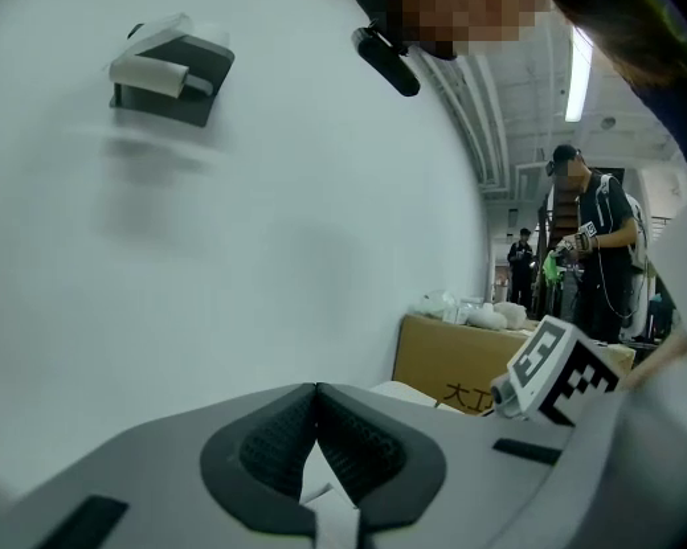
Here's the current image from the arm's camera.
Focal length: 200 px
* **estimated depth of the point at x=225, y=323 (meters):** 0.32
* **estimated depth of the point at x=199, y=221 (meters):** 0.28
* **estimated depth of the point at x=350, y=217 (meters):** 0.56
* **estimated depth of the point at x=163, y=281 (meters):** 0.24
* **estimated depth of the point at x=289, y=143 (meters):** 0.41
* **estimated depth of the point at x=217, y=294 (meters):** 0.31
